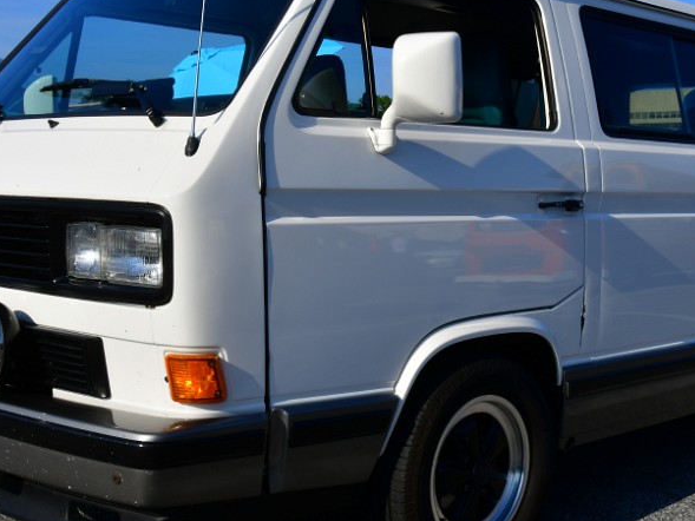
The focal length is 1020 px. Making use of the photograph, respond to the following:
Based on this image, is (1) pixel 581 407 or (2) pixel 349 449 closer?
(2) pixel 349 449

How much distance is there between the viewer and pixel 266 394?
9.19 ft

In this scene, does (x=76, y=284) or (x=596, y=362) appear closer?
(x=76, y=284)

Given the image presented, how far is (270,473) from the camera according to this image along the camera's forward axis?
9.27 feet

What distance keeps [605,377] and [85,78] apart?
214 centimetres

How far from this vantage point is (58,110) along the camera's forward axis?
341cm

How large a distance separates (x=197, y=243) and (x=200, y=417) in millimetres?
457

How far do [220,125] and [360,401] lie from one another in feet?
2.92

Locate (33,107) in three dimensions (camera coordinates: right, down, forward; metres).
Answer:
(-1.06, -0.52, 3.54)

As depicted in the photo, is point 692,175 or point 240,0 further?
point 692,175

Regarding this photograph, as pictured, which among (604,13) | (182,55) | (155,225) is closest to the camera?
(155,225)

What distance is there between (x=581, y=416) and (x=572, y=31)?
144cm

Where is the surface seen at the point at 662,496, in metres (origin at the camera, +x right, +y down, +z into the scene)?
(1.36, 1.03, 4.34)

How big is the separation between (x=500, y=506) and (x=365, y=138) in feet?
4.54

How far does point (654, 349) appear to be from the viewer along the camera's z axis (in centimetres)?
401

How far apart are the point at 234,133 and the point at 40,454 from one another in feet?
3.30

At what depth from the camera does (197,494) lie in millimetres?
2704

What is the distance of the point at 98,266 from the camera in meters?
2.83

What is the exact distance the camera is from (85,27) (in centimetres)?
379

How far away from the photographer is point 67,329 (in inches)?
115

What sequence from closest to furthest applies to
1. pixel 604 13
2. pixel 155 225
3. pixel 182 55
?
1. pixel 155 225
2. pixel 182 55
3. pixel 604 13

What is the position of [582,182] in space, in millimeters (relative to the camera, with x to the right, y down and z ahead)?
(846, -283, 3625)

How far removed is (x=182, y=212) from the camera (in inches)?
104
